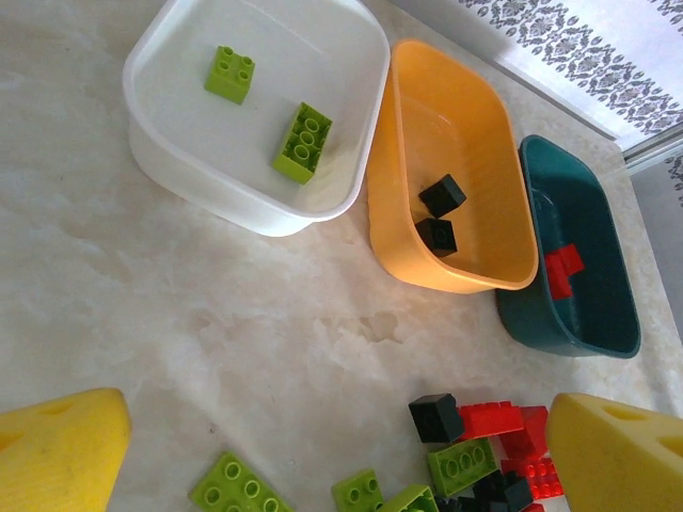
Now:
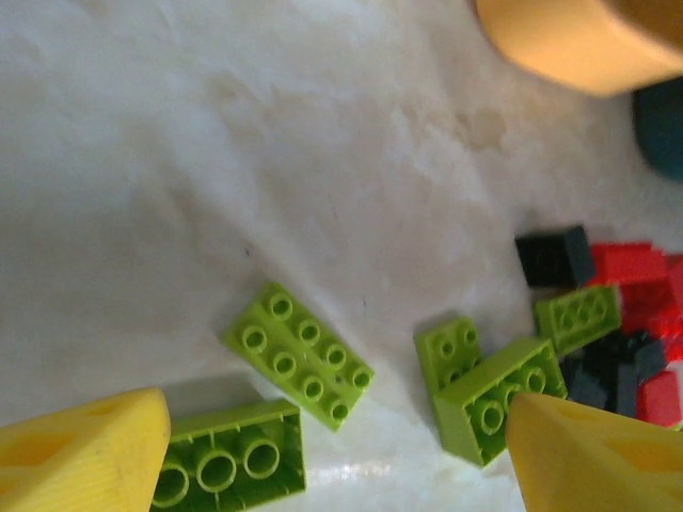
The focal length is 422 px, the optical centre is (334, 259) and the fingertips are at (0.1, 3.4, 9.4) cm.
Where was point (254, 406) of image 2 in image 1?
out of view
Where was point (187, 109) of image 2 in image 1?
[176, 335]
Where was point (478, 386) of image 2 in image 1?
out of view
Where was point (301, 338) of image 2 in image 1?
[246, 494]
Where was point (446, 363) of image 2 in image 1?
[354, 506]
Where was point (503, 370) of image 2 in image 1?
[394, 510]
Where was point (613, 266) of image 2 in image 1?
[478, 422]
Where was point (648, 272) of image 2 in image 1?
[508, 424]
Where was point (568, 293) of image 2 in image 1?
[450, 446]
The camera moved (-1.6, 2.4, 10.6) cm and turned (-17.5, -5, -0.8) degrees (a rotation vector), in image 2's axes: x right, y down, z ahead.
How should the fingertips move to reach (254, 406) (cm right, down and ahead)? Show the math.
Same point in image 1: out of view, so can't triangulate
Depth ≈ 16.5 cm
Right of the camera = (x - centre x) * depth / focal length = (254 - 334) * 16.5 / 422 = -3.1 cm
Down from the camera = (y - centre y) * depth / focal length = (406 - 259) * 16.5 / 422 = 5.7 cm
Offset = (right, down, depth) - fingertips = (-3.1, 5.7, 16.5) - (0.1, 3.4, 9.4) = (-3.2, 2.3, 7.1) cm
Between the fingers? no
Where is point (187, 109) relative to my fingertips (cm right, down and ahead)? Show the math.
Same point in image 1: (176, 335)
Lens distortion: small
With the camera's turn undone = (176, 335) rotated by (17.5, 5, 0.8) degrees = (218, 203)
Parallax in y = 203 - 109 = 94 px
Pixels from centre = 203 - 259 = -56 px
Depth = (focal length * move down - pixels from centre * move ahead) / parallax = (422 * 2.4 - (-56) * 10.6) / 94 = (1012.8 - (-593.6)) / 94 = 1606.4 / 94 = 17.1 cm
Right of the camera = (x - centre x) * depth / focal length = (187 - 334) * 17.1 / 422 = -6.0 cm
Down from the camera = (y - centre y) * depth / focal length = (109 - 259) * 17.1 / 422 = -6.1 cm
Offset = (right, down, depth) - fingertips = (-6.0, -6.1, 17.1) - (0.1, 3.4, 9.4) = (-6.1, -9.5, 7.7) cm
Between the fingers? no
